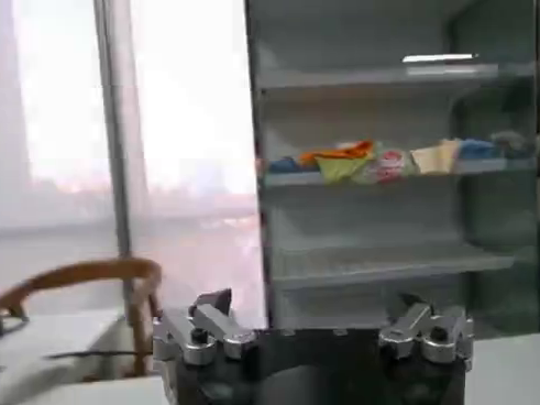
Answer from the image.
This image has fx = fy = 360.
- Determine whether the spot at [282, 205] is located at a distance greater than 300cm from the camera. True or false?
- false
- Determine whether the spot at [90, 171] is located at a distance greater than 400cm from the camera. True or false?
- false
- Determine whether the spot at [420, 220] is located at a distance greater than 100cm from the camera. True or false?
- true
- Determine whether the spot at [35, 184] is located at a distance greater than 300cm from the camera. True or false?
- false
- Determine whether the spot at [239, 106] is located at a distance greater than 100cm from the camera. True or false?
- true
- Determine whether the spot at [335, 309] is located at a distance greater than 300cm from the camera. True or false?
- false
